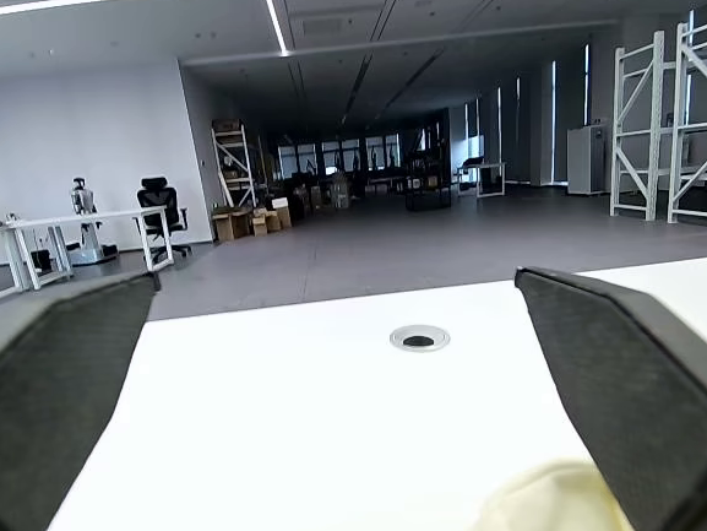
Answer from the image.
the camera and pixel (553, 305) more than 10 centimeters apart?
No.
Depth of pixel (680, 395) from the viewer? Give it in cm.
Roughly 4.8 centimeters.
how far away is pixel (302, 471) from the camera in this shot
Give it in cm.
Maybe 22.3 centimeters.
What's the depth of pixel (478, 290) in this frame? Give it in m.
It's roughly 0.526 meters from the lens.
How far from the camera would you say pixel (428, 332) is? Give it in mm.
I'd estimate 401 millimeters.
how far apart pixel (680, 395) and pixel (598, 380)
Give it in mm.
Approximately 19 millimeters.
